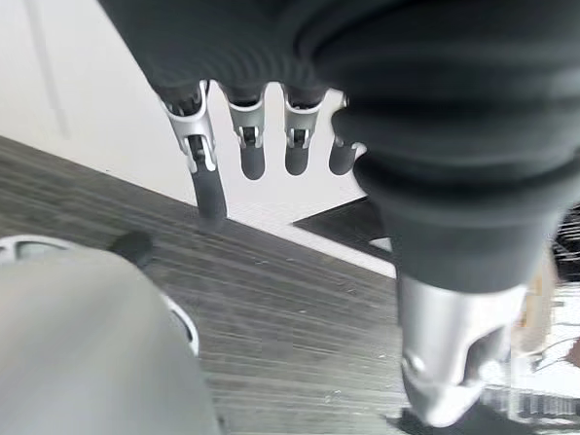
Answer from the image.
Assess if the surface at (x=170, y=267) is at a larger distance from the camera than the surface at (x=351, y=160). yes
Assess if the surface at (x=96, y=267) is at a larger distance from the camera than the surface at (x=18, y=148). no
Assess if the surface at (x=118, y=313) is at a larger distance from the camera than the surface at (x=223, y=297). no
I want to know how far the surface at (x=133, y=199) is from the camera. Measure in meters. 0.613 m
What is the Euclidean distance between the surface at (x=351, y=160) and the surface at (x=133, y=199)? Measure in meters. 0.568 m
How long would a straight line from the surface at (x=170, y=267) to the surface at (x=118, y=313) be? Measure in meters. 0.514 m
